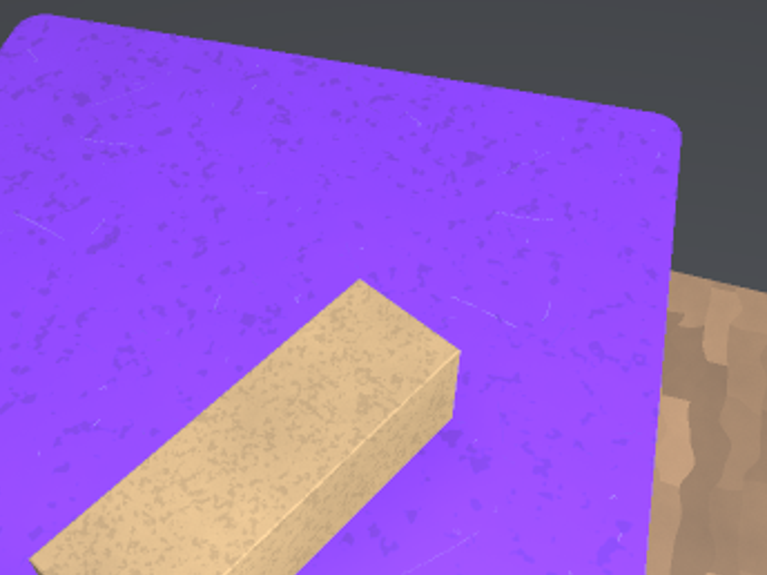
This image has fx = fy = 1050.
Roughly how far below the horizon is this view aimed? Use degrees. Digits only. 52
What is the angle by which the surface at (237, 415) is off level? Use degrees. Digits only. 0
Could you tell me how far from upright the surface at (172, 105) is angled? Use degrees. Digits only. 90
